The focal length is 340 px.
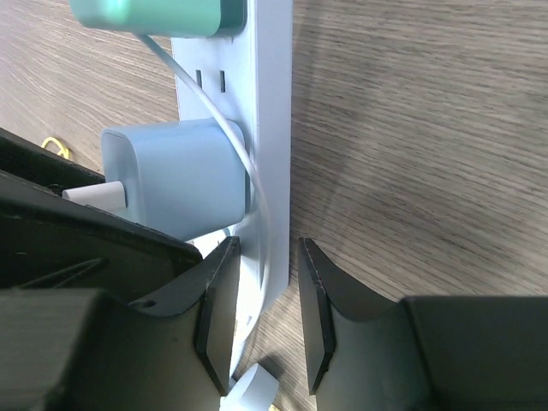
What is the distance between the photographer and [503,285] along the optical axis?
12.1 cm

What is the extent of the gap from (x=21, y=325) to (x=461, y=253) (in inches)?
5.38

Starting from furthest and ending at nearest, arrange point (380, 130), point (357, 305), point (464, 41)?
1. point (380, 130)
2. point (464, 41)
3. point (357, 305)

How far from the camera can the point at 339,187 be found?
0.158 m

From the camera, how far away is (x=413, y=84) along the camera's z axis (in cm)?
13.5

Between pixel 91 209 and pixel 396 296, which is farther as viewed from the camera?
pixel 396 296

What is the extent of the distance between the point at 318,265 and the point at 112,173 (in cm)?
7.3

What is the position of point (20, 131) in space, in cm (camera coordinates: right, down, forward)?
(-32.7, -9.4, 42.5)

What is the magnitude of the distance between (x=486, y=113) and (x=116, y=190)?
0.427 ft

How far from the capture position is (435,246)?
0.440 ft

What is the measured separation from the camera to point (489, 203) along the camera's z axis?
0.122 meters

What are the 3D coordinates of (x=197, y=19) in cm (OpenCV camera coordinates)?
(-2.3, -5.4, 9.7)

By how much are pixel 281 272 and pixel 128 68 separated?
212 mm

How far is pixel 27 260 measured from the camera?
7.5 cm

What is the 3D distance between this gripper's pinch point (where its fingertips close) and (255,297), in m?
0.024

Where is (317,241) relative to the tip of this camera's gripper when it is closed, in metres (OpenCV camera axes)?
(0.024, 0.000, 0.018)

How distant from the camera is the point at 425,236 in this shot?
0.136 m

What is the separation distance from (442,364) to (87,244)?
82 millimetres

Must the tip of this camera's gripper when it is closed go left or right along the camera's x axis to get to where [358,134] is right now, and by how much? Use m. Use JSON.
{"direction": "right", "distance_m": 0.040}

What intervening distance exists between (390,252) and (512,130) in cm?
6.4

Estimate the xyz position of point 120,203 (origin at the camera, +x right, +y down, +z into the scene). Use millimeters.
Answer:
(-48, -1, 104)

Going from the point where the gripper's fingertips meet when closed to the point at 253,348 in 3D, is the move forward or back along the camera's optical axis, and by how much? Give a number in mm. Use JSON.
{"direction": "forward", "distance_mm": 50}

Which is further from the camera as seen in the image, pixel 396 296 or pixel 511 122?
pixel 396 296

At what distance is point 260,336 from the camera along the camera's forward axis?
19.5 cm

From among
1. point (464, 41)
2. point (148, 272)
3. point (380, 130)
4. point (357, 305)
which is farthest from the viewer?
point (380, 130)

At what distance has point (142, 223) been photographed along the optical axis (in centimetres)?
10.3

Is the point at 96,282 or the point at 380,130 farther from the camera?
the point at 380,130
